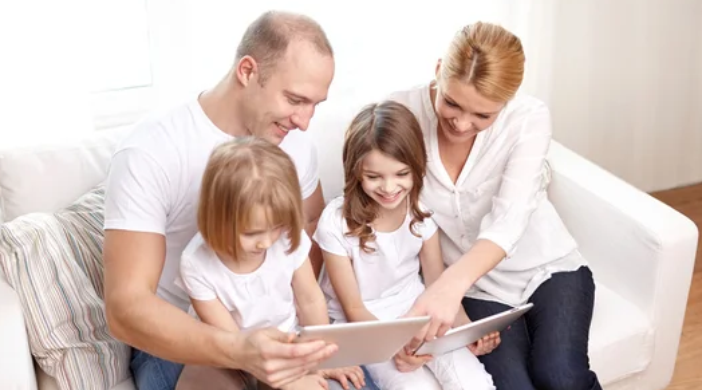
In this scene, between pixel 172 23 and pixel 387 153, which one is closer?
pixel 387 153

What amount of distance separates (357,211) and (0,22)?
3.50 ft

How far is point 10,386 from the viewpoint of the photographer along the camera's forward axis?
1580 millimetres

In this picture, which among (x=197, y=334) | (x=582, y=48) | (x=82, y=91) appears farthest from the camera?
(x=582, y=48)

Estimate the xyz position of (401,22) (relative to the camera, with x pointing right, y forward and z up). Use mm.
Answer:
(149, 2770, 512)

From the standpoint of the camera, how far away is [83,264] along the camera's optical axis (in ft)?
6.28

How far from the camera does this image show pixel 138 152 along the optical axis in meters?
1.77

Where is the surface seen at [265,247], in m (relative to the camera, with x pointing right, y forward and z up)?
(-0.15, 1.67, -0.09)

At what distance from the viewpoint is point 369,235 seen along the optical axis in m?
1.96

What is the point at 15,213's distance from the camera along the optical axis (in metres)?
2.04

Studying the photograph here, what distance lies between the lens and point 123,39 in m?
2.52

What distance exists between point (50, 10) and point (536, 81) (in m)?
1.57

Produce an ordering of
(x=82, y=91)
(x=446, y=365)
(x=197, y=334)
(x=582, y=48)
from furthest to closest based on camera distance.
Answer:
(x=582, y=48) → (x=82, y=91) → (x=446, y=365) → (x=197, y=334)

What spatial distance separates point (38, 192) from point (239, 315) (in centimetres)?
60

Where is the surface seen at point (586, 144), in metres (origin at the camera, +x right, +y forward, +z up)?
(0.84, 3.35, 0.18)

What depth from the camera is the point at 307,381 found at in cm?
176

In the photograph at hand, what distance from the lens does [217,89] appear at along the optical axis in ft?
6.06

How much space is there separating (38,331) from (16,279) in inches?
4.6

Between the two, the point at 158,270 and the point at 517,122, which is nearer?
the point at 158,270

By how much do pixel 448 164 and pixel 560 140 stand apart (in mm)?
1292

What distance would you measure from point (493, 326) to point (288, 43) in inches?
27.0

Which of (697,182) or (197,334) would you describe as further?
(697,182)

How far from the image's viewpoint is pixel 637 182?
352 centimetres
